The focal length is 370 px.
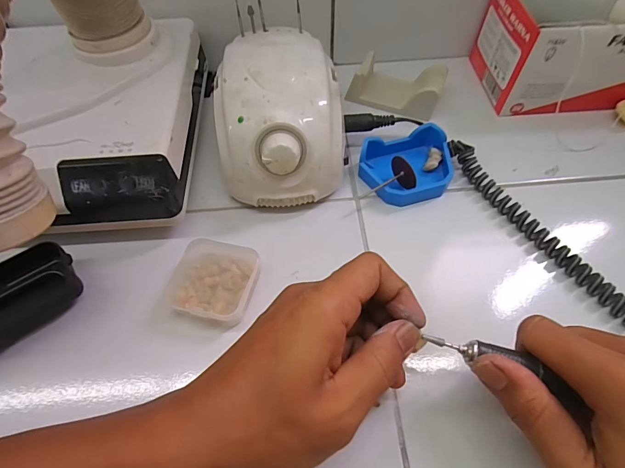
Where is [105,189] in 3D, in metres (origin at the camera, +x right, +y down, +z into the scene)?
(-0.146, -0.031, 0.258)

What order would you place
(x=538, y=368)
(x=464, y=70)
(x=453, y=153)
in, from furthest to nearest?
(x=464, y=70) > (x=453, y=153) > (x=538, y=368)

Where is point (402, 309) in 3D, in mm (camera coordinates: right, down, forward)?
(52, 43, 210)

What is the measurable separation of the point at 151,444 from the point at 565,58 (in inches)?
15.84

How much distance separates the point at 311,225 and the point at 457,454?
0.18 meters

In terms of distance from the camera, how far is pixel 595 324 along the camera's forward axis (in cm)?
25.7

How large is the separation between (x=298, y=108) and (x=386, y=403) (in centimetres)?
21.1

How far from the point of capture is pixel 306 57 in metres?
0.29

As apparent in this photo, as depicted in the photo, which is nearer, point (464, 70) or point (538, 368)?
point (538, 368)

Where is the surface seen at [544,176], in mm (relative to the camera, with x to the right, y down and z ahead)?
(207, -51, 327)

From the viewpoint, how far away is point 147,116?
28.0 centimetres

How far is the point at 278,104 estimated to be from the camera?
0.888ft

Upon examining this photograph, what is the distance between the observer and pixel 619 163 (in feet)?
1.10

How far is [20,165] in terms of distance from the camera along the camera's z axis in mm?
172

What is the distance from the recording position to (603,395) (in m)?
0.17

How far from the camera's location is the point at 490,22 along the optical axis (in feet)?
1.20

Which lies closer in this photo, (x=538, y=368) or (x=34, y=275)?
(x=538, y=368)

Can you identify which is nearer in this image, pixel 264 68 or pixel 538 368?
pixel 538 368

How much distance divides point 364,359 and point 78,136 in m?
0.25

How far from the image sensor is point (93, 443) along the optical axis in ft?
0.56

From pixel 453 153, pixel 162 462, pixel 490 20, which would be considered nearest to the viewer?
pixel 162 462

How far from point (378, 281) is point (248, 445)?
0.340 feet

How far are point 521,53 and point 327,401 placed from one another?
1.084ft
